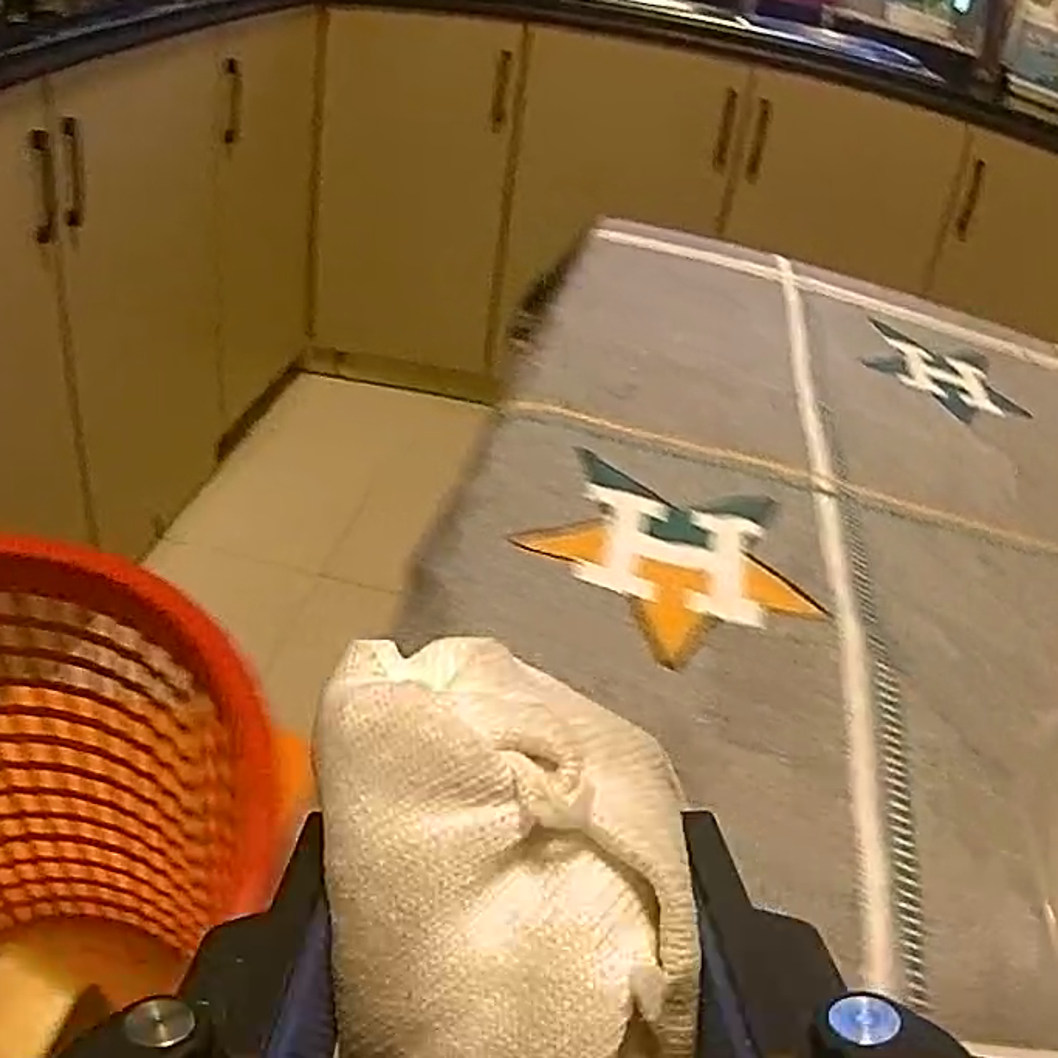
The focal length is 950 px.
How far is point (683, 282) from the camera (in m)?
0.523
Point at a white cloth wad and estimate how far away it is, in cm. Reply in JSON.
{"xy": [515, 964], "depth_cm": 9.0}
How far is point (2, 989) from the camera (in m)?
0.302
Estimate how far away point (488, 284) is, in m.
1.655
